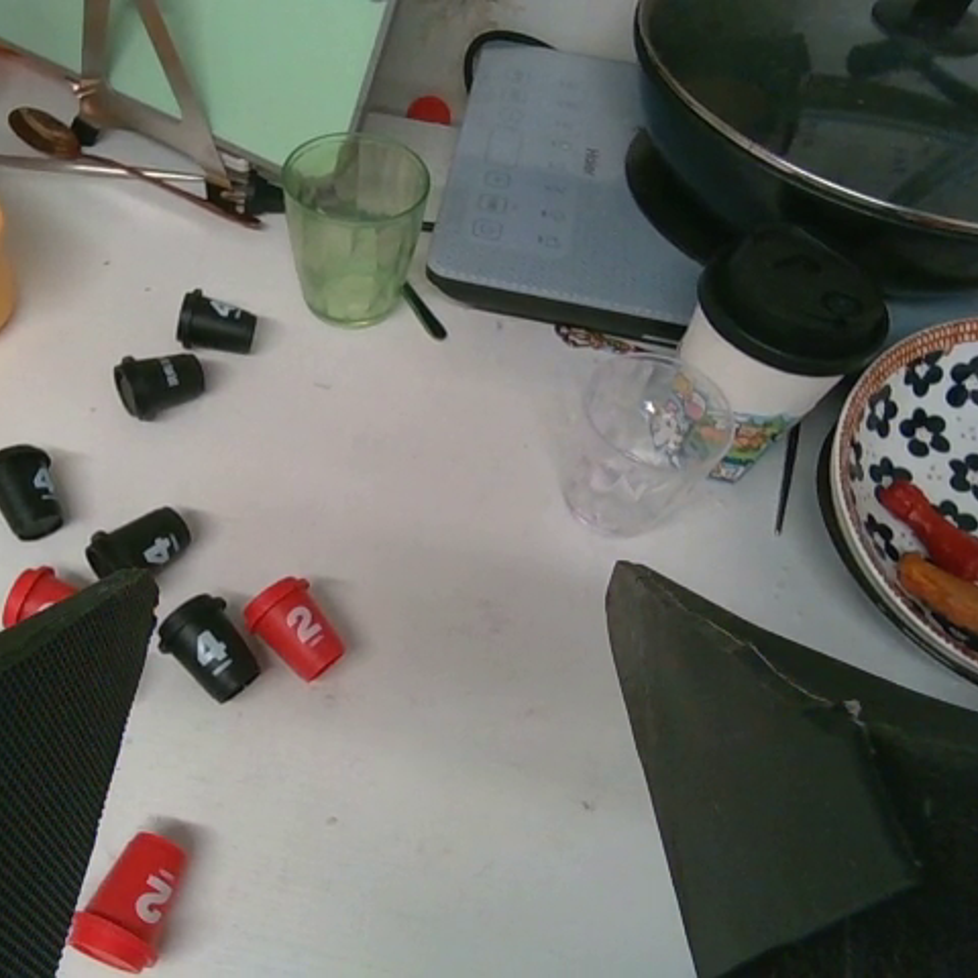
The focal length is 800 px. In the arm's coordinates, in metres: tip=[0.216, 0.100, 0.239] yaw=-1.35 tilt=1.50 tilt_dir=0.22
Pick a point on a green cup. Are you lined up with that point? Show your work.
Green cup: pixel (355, 188)
Going straight down, the gripper lands at: (349, 852)
Error right in the picture ≈ -0.005 m
Error up in the picture ≈ 0.362 m
Picture right, in the arm's axes = (cos(yaw), sin(yaw)) = (cos(-1.35), sin(-1.35)) = (0.219, -0.976)
Picture up, in the arm's axes = (-sin(yaw), cos(yaw)) = (0.976, 0.219)
Move = error right × picture right + error up × picture up = -0.005 × (0.219, -0.976) + 0.362 × (0.976, 0.219) = (0.352, 0.084) m
New position = tip + move = (0.216, 0.100) + (0.352, 0.084) = (0.568, 0.184) m
Length of the move = √(0.352² + 0.084²) = 0.362 m
Lined up (within 0.02 m)? 0.362 ≥ 0.02, so no
